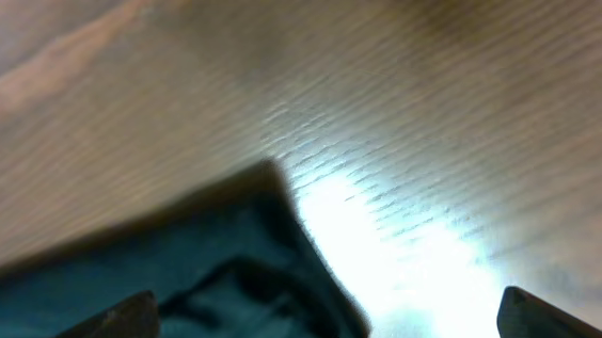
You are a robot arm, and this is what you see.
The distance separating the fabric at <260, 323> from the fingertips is 12.1cm.
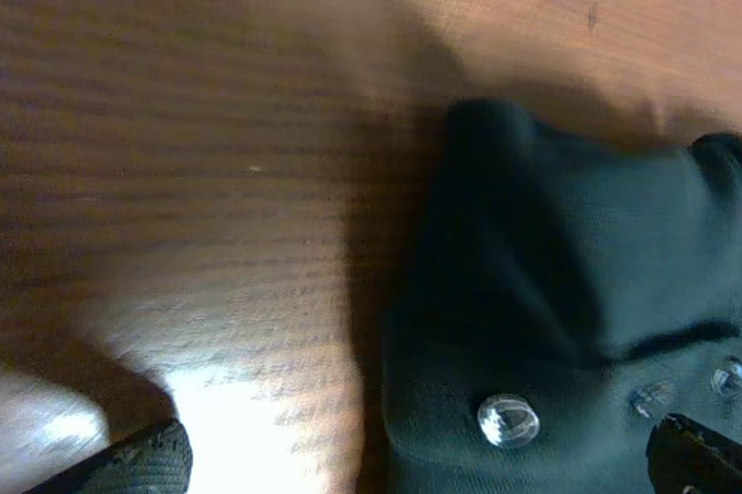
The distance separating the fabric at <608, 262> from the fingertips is 5.9cm.
